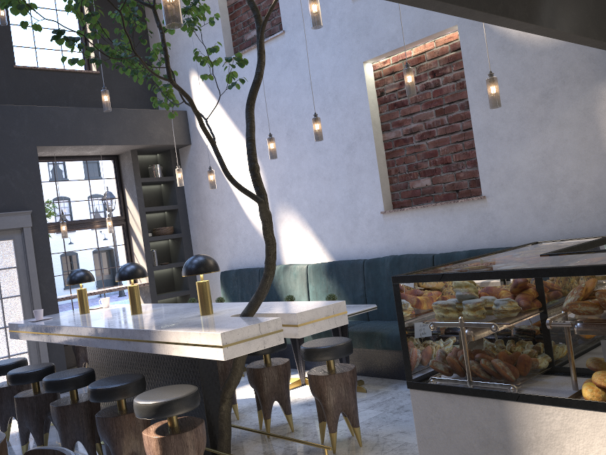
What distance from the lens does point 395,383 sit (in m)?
5.85

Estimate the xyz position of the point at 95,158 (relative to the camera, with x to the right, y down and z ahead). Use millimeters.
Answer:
(-2951, -983, 8753)

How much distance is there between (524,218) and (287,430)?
270 centimetres

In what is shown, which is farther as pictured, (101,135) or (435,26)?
(101,135)

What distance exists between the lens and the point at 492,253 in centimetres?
297

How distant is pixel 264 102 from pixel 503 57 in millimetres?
3214

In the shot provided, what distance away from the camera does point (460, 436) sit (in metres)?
2.34

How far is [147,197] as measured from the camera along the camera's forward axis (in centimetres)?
929

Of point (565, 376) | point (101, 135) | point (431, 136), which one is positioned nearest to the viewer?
point (565, 376)

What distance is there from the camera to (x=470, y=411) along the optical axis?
7.53 feet

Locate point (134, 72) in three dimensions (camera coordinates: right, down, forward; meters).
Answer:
(-1.04, -0.95, 3.78)

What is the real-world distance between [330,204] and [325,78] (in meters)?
1.41

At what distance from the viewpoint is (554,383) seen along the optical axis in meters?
2.06

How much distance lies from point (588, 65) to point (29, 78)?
22.3 feet

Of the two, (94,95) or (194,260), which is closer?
(194,260)

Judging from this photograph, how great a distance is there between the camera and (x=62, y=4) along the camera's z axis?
350 inches

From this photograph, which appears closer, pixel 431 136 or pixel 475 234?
pixel 475 234

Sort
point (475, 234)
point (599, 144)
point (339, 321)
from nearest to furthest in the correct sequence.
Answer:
point (339, 321) < point (599, 144) < point (475, 234)

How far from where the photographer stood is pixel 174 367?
14.8ft

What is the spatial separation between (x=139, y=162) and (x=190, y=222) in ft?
3.88

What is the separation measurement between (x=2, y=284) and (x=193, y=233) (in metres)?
2.89

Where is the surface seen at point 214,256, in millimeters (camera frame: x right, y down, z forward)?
(-1261, 417, 8870)

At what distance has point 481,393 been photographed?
225 centimetres
